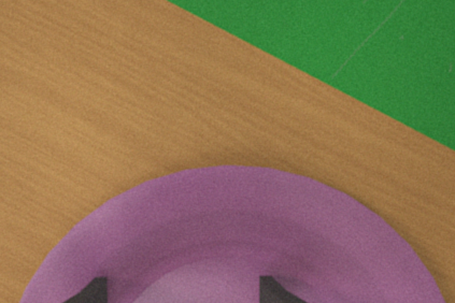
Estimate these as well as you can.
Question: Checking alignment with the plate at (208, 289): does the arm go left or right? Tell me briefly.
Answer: My answer: right.

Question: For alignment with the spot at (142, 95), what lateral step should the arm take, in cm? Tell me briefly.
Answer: Something like 2.0 cm left.

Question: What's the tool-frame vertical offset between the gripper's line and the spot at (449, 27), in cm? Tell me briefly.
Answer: That's 12.5 cm up, gripper frame.

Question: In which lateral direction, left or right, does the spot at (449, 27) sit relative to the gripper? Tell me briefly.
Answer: Right, judging by the image.

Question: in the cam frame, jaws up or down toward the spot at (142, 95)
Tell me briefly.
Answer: Up, in the camera frame.

